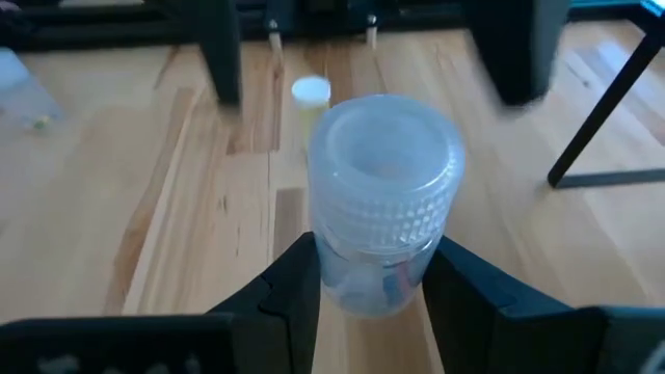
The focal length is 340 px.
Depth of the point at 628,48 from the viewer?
Around 35.0 cm.
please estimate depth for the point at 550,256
Around 21.1 cm.
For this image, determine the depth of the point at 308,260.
Around 8.3 cm.
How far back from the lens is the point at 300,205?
Around 24.0 cm.
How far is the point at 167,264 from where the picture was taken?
Around 21.4 cm.
